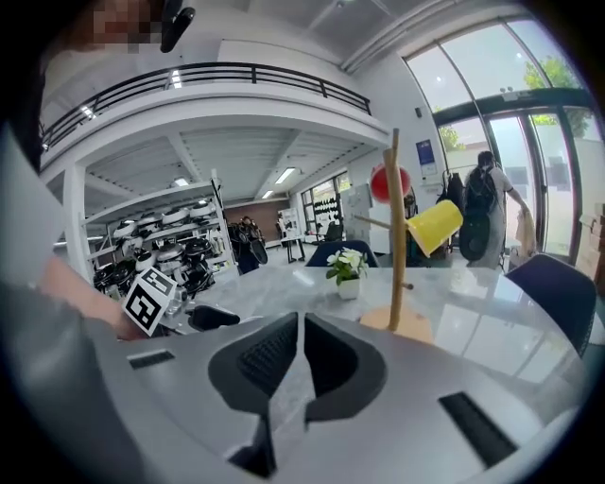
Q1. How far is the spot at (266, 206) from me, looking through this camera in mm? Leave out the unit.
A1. 5904

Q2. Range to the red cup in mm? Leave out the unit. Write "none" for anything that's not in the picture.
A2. 210

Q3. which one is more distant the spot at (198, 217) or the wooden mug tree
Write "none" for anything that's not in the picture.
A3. spot at (198, 217)

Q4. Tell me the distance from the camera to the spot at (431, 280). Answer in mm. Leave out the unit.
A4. 376

